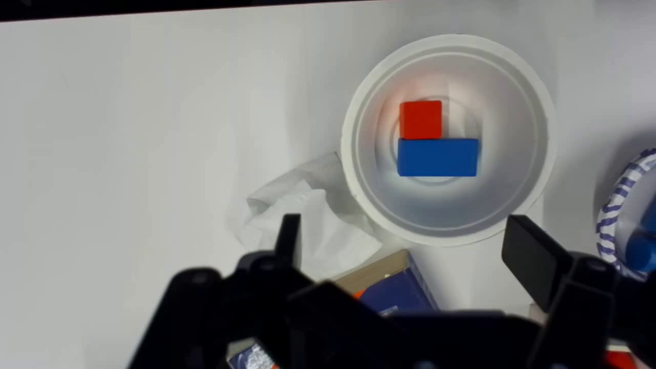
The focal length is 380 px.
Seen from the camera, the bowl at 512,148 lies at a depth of 29.9 cm.
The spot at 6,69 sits 36.6 cm from the camera.
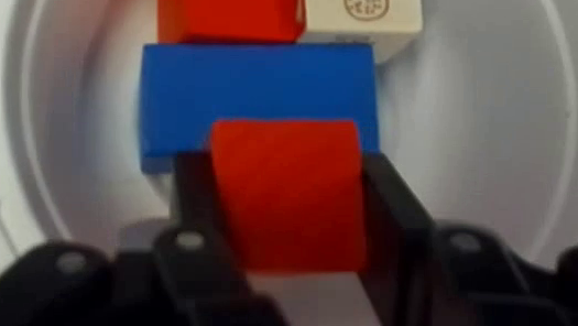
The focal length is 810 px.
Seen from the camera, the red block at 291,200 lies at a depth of 15.9 cm.
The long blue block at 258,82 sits 21.1 cm from the camera.
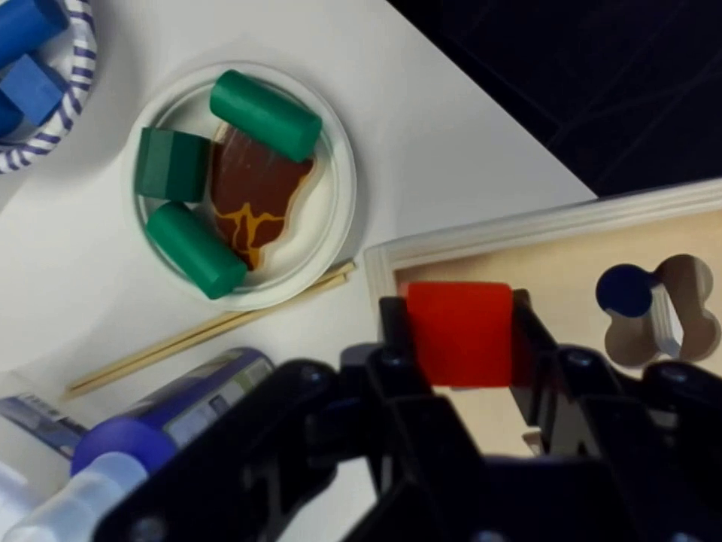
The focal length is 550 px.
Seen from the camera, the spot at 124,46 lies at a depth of 35.8 cm.
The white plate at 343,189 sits 32.5 cm from the camera.
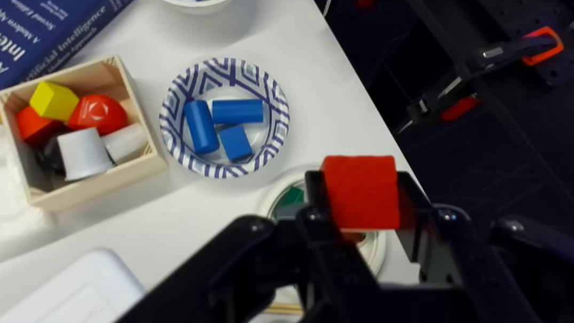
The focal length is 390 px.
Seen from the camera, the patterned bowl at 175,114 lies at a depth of 46.4 cm.
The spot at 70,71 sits 42.9 cm from the camera.
